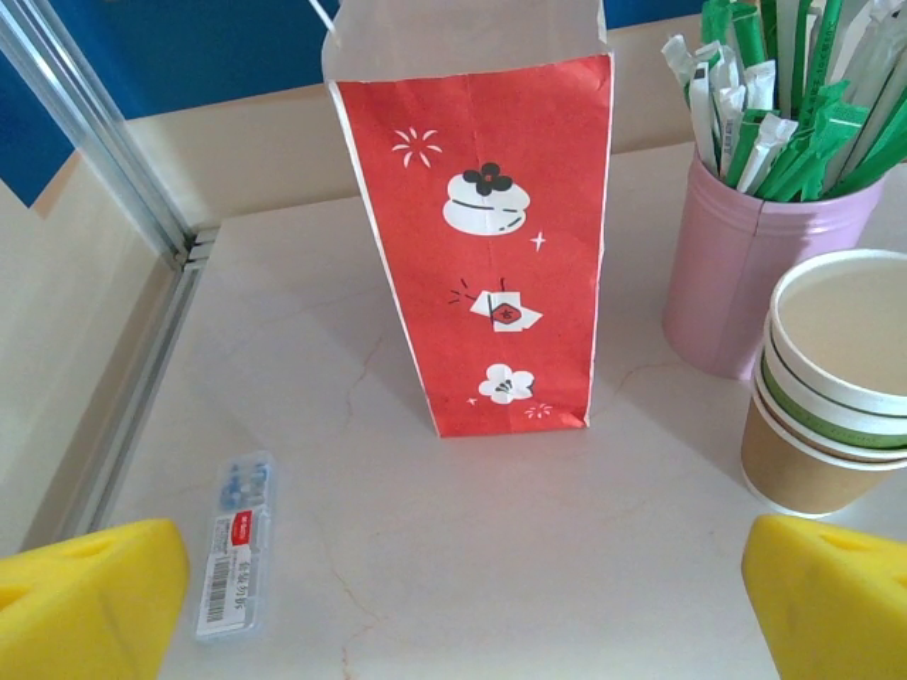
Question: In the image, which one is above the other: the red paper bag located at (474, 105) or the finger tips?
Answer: the red paper bag located at (474, 105)

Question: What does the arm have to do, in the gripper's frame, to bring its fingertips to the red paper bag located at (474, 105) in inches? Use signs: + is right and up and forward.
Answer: [+0.2, +2.4, +6.6]

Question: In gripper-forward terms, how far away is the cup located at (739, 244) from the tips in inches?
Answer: 9.7

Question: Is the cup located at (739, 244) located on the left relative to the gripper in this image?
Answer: no

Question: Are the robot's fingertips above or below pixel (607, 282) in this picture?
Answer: below

